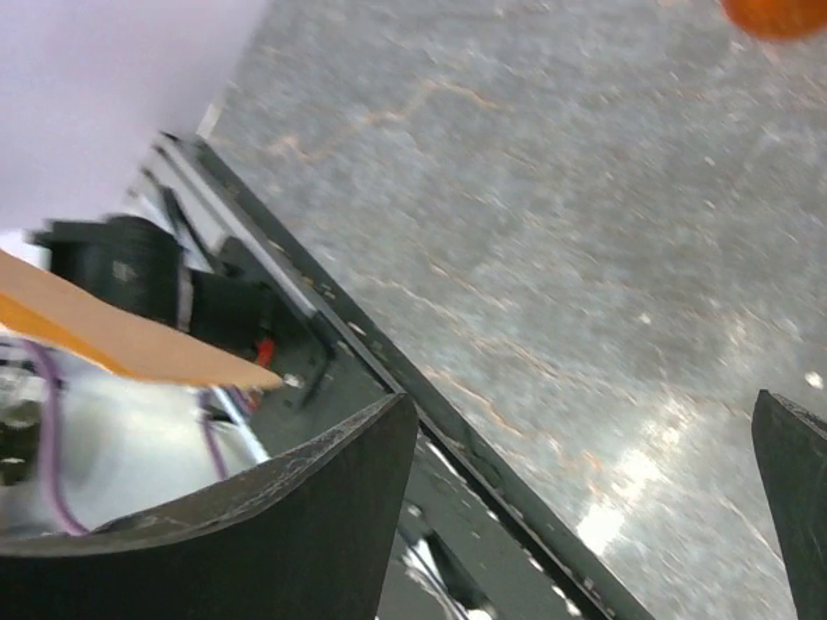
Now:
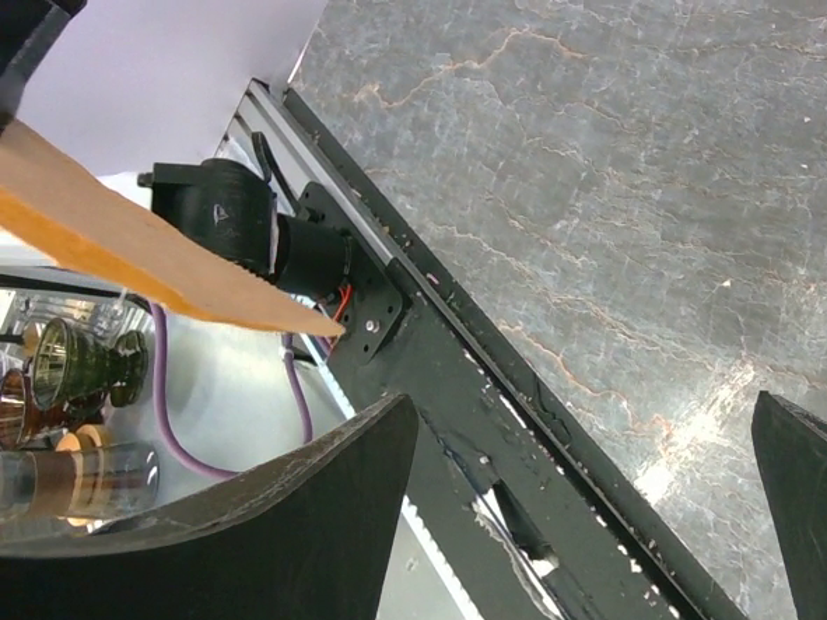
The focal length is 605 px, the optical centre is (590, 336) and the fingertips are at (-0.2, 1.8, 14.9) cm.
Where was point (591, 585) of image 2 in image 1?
out of view
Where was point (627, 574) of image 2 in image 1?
[565, 617]
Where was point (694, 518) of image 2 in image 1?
[627, 553]
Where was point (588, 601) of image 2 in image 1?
out of view
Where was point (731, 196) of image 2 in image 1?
[644, 235]
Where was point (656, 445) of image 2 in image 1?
[587, 483]
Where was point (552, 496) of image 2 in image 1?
[486, 543]
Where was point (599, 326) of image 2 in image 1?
[524, 367]
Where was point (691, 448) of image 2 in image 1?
[621, 483]
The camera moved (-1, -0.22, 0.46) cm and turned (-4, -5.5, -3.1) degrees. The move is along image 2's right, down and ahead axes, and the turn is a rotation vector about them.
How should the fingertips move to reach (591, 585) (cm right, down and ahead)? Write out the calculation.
Match in image 1: out of view, so can't triangulate
Depth ≈ 35.7 cm
Right of the camera = (x - centre x) · depth / focal length = (591 - 590) · 35.7 / 605 = 0.1 cm
Down from the camera = (y - centre y) · depth / focal length = (585 - 336) · 35.7 / 605 = 14.7 cm
From the fingertips = (right, down, depth) - fingertips = (0.1, 14.7, 35.7) - (-0.2, 1.8, 14.9) = (0.3, 12.9, 20.8) cm
Between the fingers? no
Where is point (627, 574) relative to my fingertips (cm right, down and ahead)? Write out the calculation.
Match in image 1: (565, 617)
Lens distortion: small
With the camera's turn undone = (565, 617) rotated by (4, 5.5, 3.1) degrees = (609, 567)
Disparity in x = 609 - 627 = -18 px
Pixels from centre = 609 - 590 = 19 px
Depth = (focal length · move right - pixels from centre · move ahead) / disparity = (605 · (-1) - 19 · 0.46) / (-18) = (-605 - 8.74) / (-18) = -613.74 / (-18) = 34.1 cm
Right of the camera = (x - centre x) · depth / focal length = (627 - 590) · 34.1 / 605 = 2.1 cm
Down from the camera = (y - centre y) · depth / focal length = (574 - 336) · 34.1 / 605 = 13.4 cm
From the fingertips = (right, down, depth) - fingertips = (2.1, 13.4, 34.1) - (-0.2, 1.8, 14.9) = (2.3, 11.6, 19.2) cm
Between the fingers? no
